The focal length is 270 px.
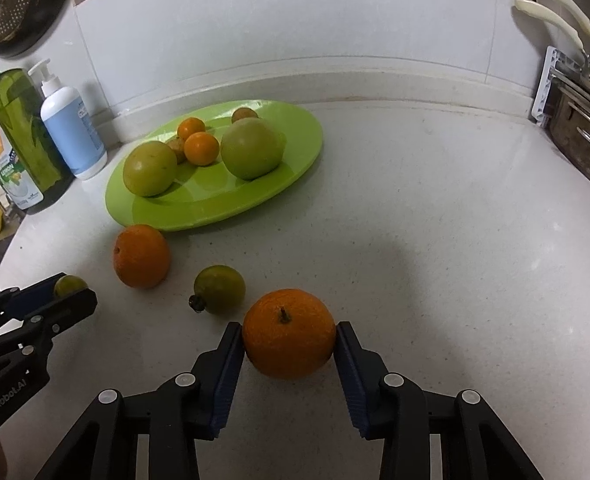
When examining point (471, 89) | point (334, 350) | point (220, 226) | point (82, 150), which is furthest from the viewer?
point (471, 89)

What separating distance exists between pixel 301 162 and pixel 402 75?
0.242 metres

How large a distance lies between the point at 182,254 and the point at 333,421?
0.475 ft

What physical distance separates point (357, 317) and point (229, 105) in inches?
11.49

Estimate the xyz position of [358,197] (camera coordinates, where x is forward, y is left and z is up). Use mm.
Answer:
(203, -49, 33)

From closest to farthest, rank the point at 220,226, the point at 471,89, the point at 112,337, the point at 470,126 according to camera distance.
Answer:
1. the point at 112,337
2. the point at 220,226
3. the point at 470,126
4. the point at 471,89

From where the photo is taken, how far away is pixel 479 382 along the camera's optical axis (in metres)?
0.108

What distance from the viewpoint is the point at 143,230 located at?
152 mm

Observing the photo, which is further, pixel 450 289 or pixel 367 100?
pixel 367 100

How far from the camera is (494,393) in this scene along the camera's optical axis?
0.101 m

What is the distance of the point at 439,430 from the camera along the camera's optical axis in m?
0.059

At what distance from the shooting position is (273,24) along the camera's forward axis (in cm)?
25.6

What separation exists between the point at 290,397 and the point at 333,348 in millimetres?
39

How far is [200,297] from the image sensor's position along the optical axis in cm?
13.4

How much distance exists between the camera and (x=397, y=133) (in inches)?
10.57

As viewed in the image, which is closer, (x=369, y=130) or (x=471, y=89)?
(x=369, y=130)

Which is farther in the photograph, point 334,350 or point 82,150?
point 82,150

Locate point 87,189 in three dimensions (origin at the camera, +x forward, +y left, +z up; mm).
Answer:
(267, 264, 69)

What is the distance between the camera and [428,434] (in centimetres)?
4.9

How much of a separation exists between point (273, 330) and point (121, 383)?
0.112 m

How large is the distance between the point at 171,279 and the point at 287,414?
0.115m

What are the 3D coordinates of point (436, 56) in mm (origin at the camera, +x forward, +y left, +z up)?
(287, -206, 270)

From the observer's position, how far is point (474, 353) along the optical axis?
0.119m
